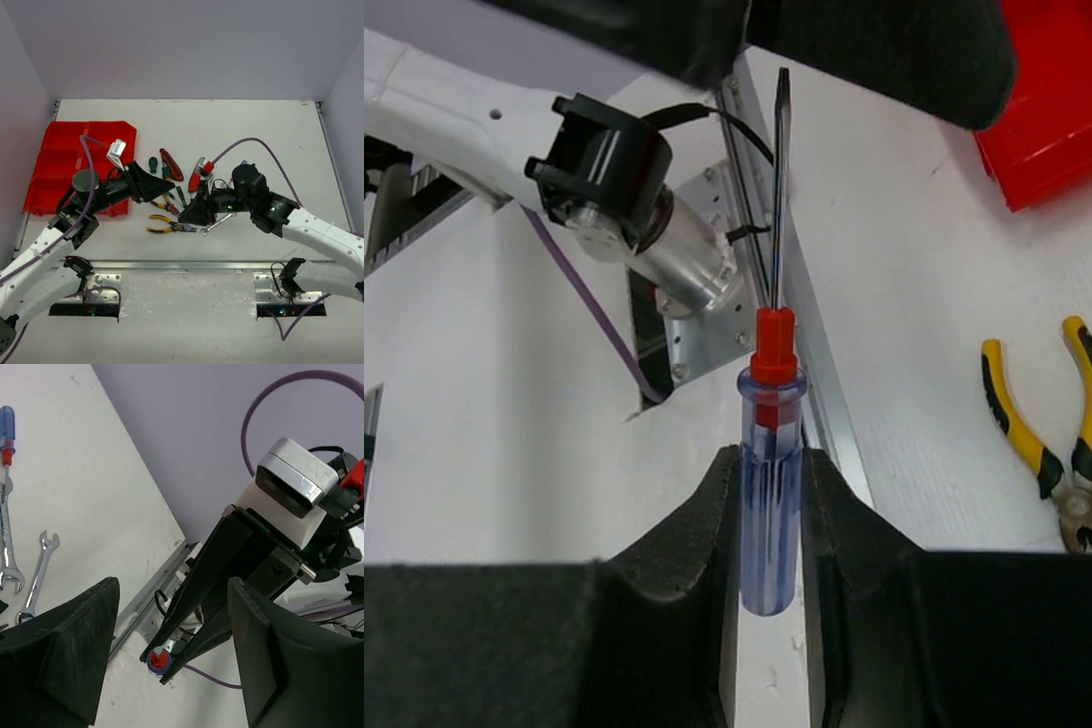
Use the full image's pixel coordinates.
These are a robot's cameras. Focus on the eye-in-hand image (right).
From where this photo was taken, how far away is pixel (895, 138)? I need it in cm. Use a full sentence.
Pixel (895, 138) has a depth from the camera of 44.8 cm.
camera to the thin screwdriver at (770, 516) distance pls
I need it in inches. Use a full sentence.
The thin screwdriver at (770, 516) sits 5.4 in from the camera.
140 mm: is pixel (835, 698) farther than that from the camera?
no
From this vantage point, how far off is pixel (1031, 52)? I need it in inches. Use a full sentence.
Pixel (1031, 52) sits 15.9 in from the camera.
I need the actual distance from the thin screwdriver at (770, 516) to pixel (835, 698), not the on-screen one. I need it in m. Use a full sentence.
The estimated distance from pixel (835, 698) to the thin screwdriver at (770, 516) is 0.073 m.
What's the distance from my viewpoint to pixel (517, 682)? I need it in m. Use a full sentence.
Along the camera's viewing axis, pixel (517, 682) is 0.031 m out.
